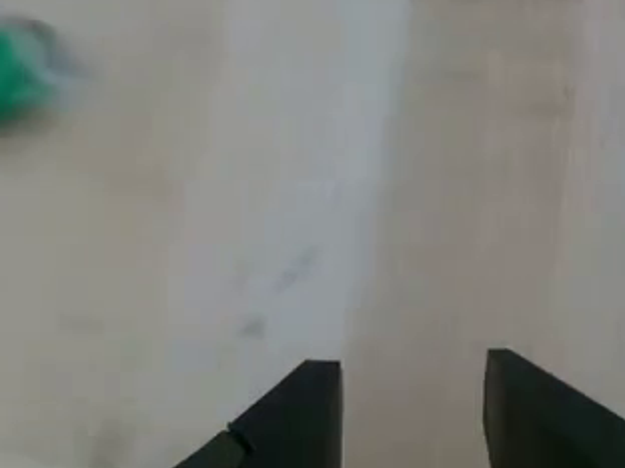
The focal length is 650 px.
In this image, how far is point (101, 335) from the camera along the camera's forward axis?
0.518 feet

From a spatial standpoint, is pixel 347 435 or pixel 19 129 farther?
pixel 19 129

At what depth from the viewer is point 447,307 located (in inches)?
6.07

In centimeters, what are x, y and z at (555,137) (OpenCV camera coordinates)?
(6.3, -2.5, 16.5)

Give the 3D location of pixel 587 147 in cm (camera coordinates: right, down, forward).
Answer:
(7.1, -2.2, 16.3)

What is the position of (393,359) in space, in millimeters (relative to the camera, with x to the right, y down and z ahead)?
(19, 30, 152)

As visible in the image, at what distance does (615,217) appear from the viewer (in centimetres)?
15.8

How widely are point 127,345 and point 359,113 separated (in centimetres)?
8.2

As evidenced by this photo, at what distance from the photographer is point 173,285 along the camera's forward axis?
16.0 centimetres

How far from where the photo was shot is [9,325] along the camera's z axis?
16.0 centimetres

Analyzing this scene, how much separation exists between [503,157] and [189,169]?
8.1 cm

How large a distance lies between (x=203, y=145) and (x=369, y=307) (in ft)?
0.197

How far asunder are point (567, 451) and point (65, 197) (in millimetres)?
138

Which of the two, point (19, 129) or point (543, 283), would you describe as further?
point (19, 129)

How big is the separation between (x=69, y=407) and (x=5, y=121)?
77 millimetres

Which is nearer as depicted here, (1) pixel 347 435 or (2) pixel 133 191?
(1) pixel 347 435

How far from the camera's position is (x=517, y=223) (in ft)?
0.521

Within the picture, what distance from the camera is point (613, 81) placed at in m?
0.168

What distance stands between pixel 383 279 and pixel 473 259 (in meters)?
0.023

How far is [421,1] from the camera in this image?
0.585 ft

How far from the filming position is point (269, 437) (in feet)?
0.235
